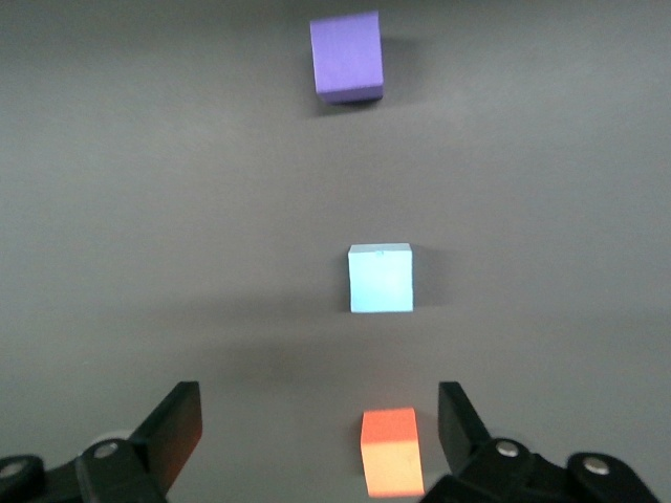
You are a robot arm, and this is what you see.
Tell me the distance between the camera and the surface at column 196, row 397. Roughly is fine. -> 15 cm.
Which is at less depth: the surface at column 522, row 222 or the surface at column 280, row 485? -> The surface at column 522, row 222.
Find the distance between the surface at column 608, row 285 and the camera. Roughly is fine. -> 43 cm.
